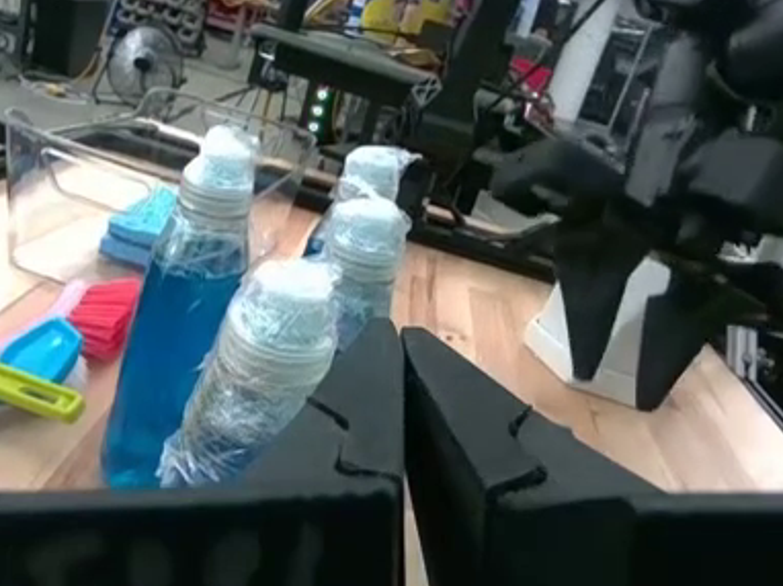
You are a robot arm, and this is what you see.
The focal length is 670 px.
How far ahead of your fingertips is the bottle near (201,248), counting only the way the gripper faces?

17.0 cm

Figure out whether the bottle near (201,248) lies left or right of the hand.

Left

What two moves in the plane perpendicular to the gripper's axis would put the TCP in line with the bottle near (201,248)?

7.3 cm left; 4.7 cm down

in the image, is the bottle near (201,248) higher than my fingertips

Yes

